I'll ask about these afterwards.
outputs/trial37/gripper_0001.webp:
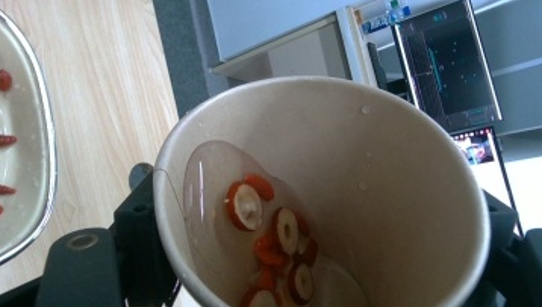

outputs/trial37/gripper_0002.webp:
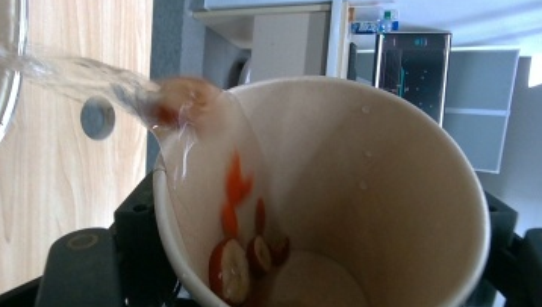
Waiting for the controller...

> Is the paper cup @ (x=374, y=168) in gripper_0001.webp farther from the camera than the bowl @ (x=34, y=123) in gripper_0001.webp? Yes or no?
no
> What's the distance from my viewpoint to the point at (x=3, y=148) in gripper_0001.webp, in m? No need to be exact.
0.18 m
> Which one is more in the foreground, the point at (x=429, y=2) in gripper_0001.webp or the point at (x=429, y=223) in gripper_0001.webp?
the point at (x=429, y=223) in gripper_0001.webp
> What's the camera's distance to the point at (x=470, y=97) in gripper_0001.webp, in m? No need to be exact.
1.57 m
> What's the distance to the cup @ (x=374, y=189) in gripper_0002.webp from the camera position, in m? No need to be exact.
0.11 m
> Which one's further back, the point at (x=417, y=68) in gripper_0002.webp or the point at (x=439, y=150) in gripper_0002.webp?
the point at (x=417, y=68) in gripper_0002.webp
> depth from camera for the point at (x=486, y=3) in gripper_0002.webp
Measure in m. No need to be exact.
1.29 m
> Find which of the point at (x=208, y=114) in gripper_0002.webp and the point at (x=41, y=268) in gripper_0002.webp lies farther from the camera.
the point at (x=41, y=268) in gripper_0002.webp
